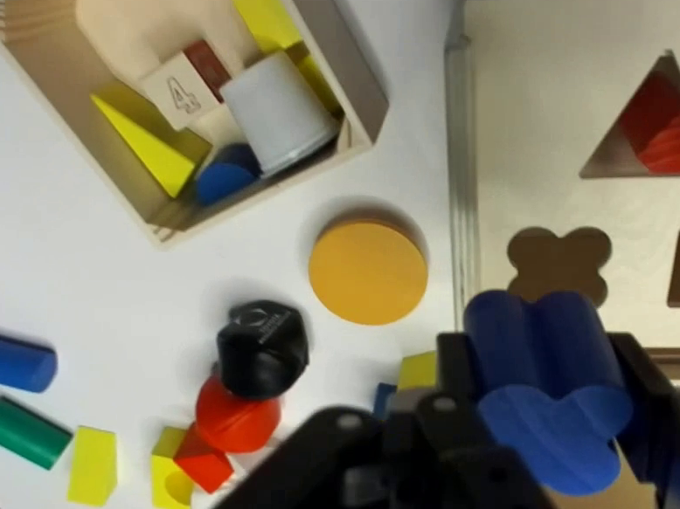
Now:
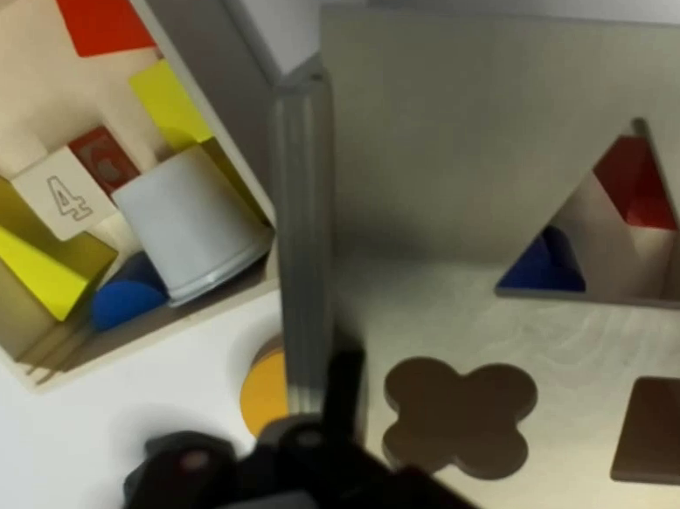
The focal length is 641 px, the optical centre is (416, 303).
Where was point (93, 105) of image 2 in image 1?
[196, 22]
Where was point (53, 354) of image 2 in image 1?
[172, 220]
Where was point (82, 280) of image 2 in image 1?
[190, 164]
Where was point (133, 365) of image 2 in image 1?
[221, 242]
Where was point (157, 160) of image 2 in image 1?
[244, 65]
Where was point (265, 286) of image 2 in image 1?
[336, 159]
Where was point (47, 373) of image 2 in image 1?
[169, 232]
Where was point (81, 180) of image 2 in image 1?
[193, 80]
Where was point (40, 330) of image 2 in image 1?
[159, 203]
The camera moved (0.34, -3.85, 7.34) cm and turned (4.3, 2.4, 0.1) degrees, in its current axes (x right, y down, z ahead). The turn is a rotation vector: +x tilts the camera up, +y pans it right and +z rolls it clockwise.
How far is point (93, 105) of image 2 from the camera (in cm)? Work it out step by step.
In image 1: (196, 22)
Lens distortion: small
Without the rotation = (196, 22) rotated by (-4.3, -2.4, -0.1) degrees = (172, 74)
Shift in x = 172 - 93 = 79 px
Pixels from centre = 172 - 416 = -244 px
Depth = (focal length * move right - pixels from centre * move ahead) / shift = (641 * 0.34 - (-244) * 7.34) / 79 = (217.94 - (-1790.96)) / 79 = 2008.9 / 79 = 25.4 cm
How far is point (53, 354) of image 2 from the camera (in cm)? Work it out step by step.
In image 1: (172, 220)
Lens distortion: small
Without the rotation = (172, 220) rotated by (-4.3, -2.4, -0.1) degrees = (142, 268)
Shift in x = 142 - 53 = 89 px
Pixels from centre = 142 - 416 = -274 px
Depth = (focal length * move right - pixels from centre * move ahead) / shift = (641 * 0.34 - (-274) * 7.34) / 89 = (217.94 - (-2011.16)) / 89 = 2229.1 / 89 = 25.0 cm
